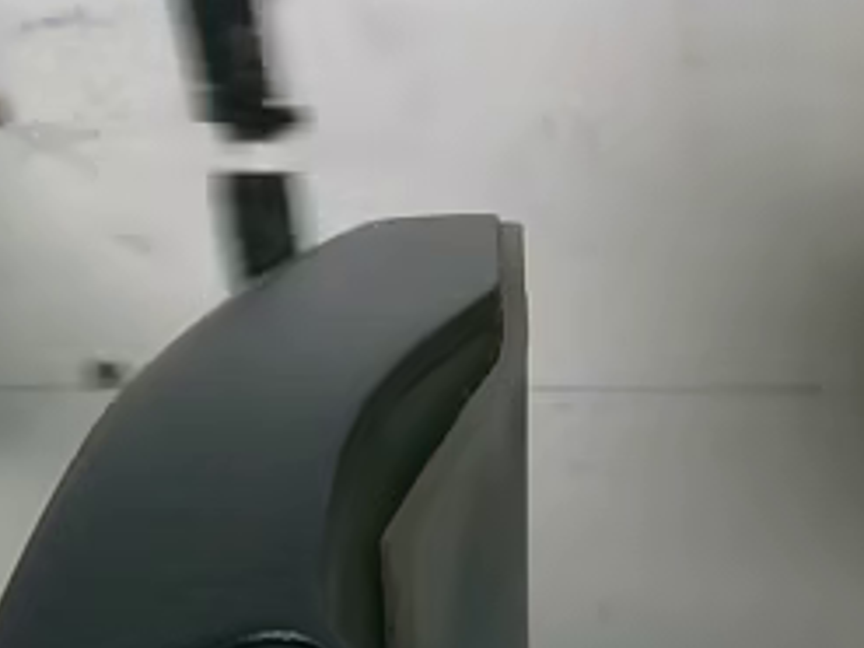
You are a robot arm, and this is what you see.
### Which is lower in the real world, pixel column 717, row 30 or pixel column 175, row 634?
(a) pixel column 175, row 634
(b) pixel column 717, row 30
b

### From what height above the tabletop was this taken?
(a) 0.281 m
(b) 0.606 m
a

